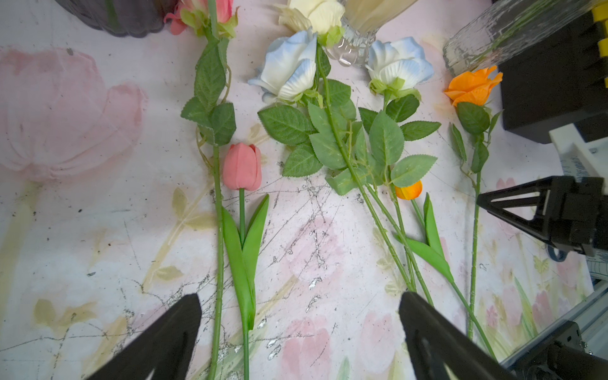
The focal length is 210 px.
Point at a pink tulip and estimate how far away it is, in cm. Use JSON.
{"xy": [242, 166], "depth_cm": 19.4}
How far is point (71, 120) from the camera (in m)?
0.180
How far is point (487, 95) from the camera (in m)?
0.343
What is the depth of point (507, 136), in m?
0.425
